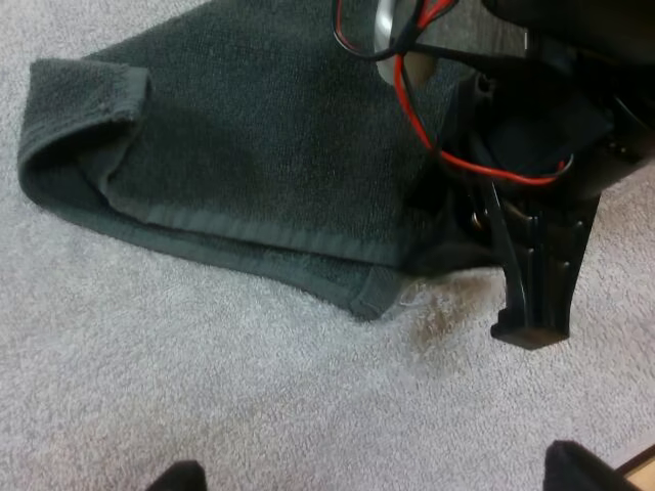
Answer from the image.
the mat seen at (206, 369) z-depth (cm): 30.2
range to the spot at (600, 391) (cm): 31.8
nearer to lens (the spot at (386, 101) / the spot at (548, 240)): spot at (548, 240)
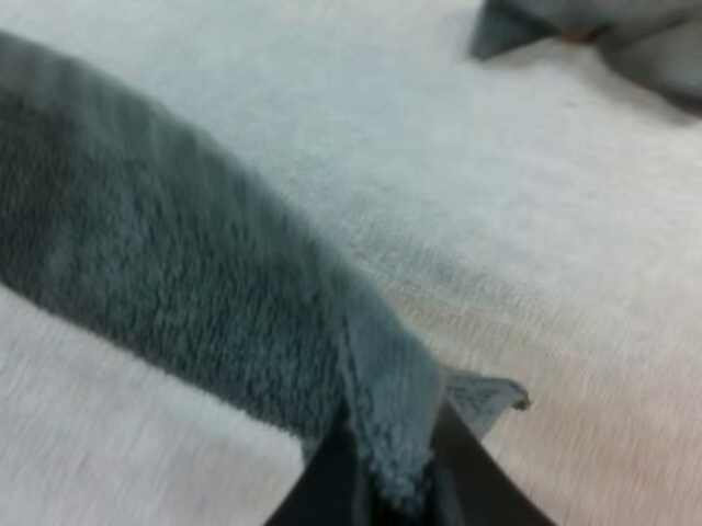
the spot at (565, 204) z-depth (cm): 45.0
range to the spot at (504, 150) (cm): 46.6
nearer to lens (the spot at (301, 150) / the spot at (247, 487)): spot at (247, 487)
